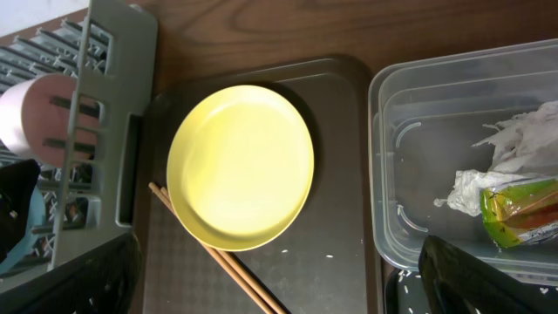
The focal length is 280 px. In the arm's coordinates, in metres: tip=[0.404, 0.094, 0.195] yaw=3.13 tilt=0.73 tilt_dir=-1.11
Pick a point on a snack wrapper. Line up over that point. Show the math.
Snack wrapper: at (518, 203)
Where the gripper would land: (354, 230)
Gap right in the image ≈ 0.125 m
Gap up in the image ≈ 0.023 m
Image right, in the arm's axes = (cos(yaw), sin(yaw)) = (cos(3.13), sin(3.13)) = (-1.000, 0.012)
Image up, in the arm's axes = (-sin(yaw), cos(yaw)) = (-0.012, -1.000)
Move = gap right × image right + gap up × image up = 0.125 × (-1.000, 0.012) + 0.023 × (-0.012, -1.000) = (-0.125, -0.021) m
Target = tip + move = (0.404, 0.094) + (-0.125, -0.021) = (0.279, 0.073) m
Length of the move = √((-0.125)² + (-0.021)²) = 0.127 m
Lined up before the move (within 0.02 m)? 0.127 ≥ 0.02, so no
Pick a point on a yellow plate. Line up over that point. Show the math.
Yellow plate: at (241, 165)
Where the gripper would land: (354, 230)
Gap right in the image ≈ -0.125 m
Gap up in the image ≈ 0.071 m
Image right, in the arm's axes = (cos(yaw), sin(yaw)) = (cos(3.13), sin(3.13)) = (-1.000, 0.012)
Image up, in the arm's axes = (-sin(yaw), cos(yaw)) = (-0.012, -1.000)
Move = gap right × image right + gap up × image up = -0.125 × (-1.000, 0.012) + 0.071 × (-0.012, -1.000) = (0.124, -0.072) m
Target = tip + move = (0.404, 0.094) + (0.124, -0.072) = (0.528, 0.022) m
Length of the move = √(0.124² + (-0.072)²) = 0.143 m
Lined up before the move (within 0.02 m)? 0.143 ≥ 0.02, so no
